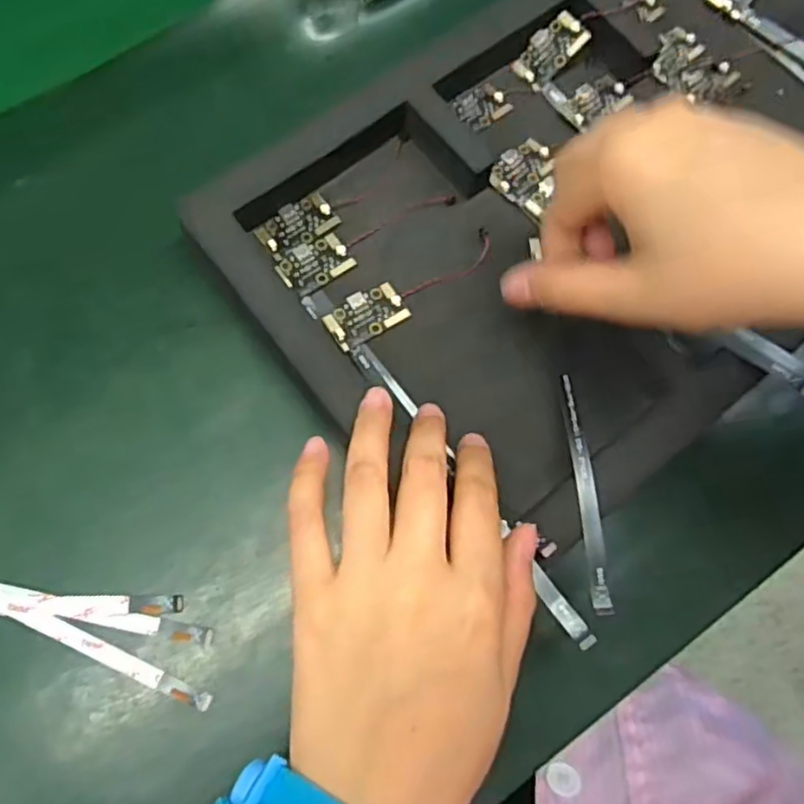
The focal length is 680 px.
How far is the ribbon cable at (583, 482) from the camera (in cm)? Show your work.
Edges: (569, 376), (605, 616)
True size ≈ 9.9 cm
Apparent size = √((605 - 569)² + (616 - 376)²) = 243 px
Distance = focal length · true size / apparent size = 680 · 9.9 / 243 = 27.7 cm
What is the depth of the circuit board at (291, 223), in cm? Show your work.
Edges: (259, 241), (332, 206)
True size ≈ 3.8 cm
Apparent size = √((332 - 259)² + (241 - 206)²) = 81 px
Distance = focal length · true size / apparent size = 680 · 3.8 / 81 = 31.9 cm
